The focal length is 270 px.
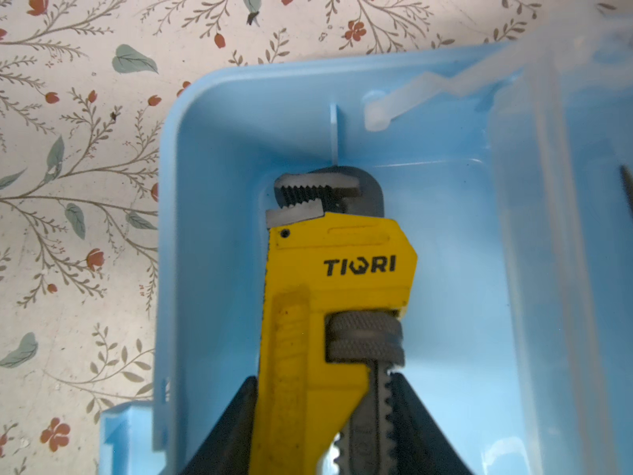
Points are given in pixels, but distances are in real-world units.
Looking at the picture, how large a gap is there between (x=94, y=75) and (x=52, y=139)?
0.153 ft

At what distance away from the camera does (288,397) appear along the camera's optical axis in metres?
0.08

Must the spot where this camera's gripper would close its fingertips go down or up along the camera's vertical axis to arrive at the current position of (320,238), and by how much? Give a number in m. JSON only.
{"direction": "up", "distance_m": 0.051}

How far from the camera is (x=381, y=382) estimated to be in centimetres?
8.3

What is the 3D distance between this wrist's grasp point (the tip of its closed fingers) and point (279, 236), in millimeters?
56

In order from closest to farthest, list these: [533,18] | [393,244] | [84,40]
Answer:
1. [393,244]
2. [533,18]
3. [84,40]

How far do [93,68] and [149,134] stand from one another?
60 mm

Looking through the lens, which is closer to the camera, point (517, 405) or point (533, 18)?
point (517, 405)

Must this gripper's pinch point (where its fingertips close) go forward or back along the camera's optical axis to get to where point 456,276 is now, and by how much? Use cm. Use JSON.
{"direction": "forward", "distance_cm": 4.7}

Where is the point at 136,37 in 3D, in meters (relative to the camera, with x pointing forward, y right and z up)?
(0.176, -0.117, 0.121)

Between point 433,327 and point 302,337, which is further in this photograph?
point 433,327

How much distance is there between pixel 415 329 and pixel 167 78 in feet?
0.67

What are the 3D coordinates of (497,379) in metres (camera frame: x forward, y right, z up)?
(0.134, 0.093, -0.068)

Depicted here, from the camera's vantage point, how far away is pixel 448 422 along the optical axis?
135 millimetres

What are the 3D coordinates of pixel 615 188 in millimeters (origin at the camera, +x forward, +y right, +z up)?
(138, 159, 24)

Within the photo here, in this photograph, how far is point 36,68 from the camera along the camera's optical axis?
18.0 centimetres

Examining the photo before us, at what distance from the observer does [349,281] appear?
0.10 m

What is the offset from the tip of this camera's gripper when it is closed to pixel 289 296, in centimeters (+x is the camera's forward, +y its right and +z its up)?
(0.5, -1.1, 3.1)

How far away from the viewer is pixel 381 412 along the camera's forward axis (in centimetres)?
7.8

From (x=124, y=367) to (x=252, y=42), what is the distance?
197mm

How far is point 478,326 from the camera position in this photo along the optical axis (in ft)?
0.45

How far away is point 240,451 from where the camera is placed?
0.235 ft

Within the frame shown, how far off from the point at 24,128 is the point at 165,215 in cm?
17.9

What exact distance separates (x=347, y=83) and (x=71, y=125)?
18.8 cm

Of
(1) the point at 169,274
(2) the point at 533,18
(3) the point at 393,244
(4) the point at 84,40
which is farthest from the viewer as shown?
(4) the point at 84,40

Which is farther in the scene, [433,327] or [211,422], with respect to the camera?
[433,327]

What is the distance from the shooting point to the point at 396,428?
0.08m
